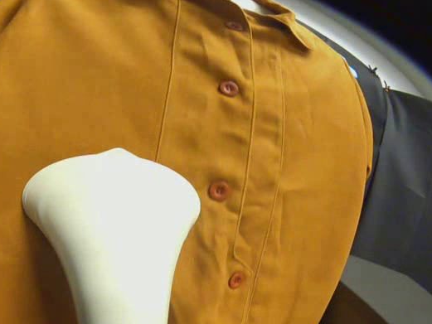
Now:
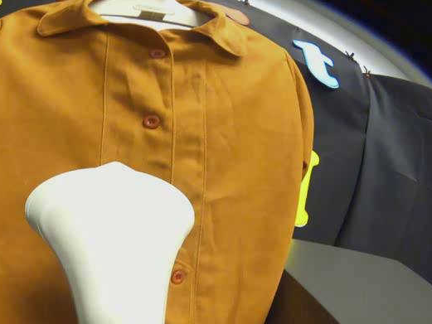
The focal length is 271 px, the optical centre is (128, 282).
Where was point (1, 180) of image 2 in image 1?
[21, 127]
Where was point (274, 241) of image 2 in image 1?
[335, 246]
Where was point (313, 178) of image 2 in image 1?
hidden
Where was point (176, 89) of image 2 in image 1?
[254, 62]
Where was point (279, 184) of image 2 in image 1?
[345, 184]
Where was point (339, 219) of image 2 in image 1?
hidden
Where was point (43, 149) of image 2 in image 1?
[89, 94]
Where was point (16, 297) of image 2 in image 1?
[22, 298]
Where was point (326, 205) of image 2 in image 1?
hidden
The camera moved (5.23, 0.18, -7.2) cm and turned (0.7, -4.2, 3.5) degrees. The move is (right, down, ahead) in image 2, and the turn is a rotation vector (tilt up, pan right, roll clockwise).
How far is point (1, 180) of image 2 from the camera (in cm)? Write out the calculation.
Match in image 1: (21, 127)
Lens distortion: too large to triangulate
Depth by eye ≈ 21.1 cm
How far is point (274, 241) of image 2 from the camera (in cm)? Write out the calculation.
Match in image 1: (335, 246)
Lens distortion: too large to triangulate
Depth by eye ≈ 26.1 cm
